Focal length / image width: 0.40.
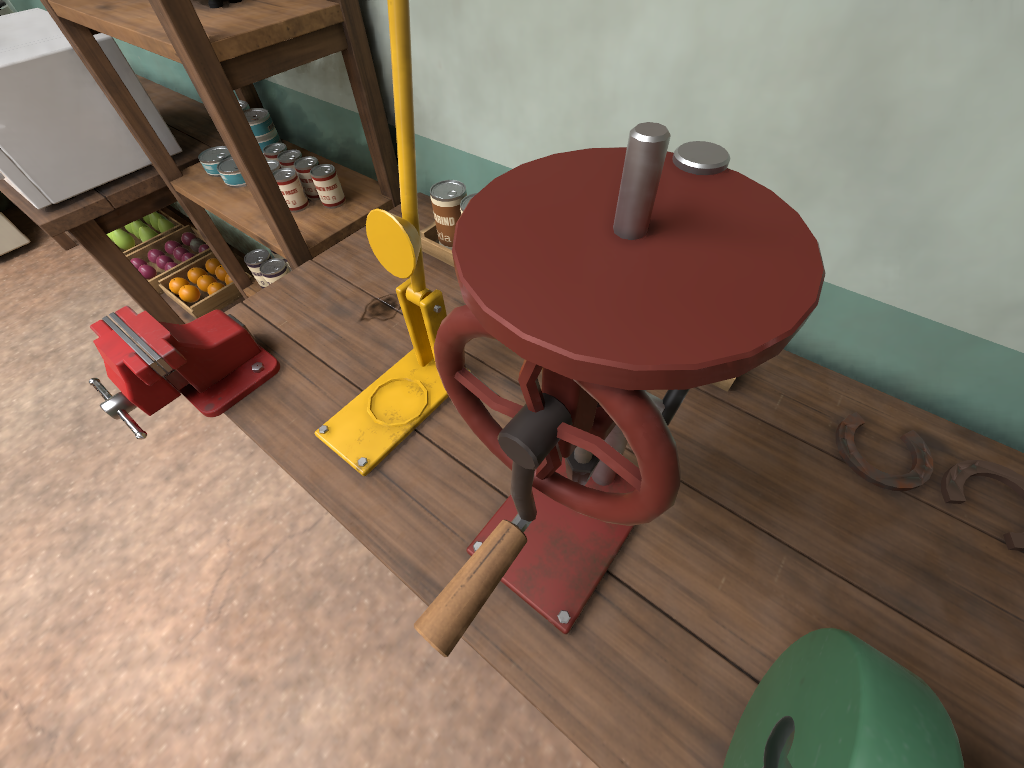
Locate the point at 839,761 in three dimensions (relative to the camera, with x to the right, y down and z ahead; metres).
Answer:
(0.186, 0.215, 0.249)

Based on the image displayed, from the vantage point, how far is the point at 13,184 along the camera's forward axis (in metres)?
0.993

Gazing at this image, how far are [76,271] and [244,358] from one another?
2549 mm

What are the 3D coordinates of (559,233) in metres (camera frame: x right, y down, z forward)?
(0.023, -0.072, 0.208)

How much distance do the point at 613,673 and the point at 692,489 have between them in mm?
236

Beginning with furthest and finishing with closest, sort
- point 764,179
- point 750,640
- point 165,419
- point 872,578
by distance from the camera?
point 165,419 → point 764,179 → point 872,578 → point 750,640

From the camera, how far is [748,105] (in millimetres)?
539

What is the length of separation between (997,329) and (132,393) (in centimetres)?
110.2

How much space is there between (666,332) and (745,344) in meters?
0.029

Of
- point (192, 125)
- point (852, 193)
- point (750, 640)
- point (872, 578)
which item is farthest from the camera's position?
point (192, 125)

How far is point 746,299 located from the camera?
0.177 meters

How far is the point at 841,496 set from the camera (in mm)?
552

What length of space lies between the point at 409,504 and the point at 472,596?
30.1 centimetres

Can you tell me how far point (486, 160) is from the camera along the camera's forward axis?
861 mm

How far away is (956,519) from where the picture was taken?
0.530m

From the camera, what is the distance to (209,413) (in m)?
0.645

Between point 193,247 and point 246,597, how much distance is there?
1543 mm

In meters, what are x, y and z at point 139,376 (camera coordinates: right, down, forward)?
(-0.471, -0.009, 0.552)

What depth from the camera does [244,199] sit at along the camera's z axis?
1.063m

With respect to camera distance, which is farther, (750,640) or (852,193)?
(852,193)

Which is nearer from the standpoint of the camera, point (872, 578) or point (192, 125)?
point (872, 578)

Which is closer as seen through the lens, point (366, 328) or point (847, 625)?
point (847, 625)

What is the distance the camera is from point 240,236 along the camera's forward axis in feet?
7.217
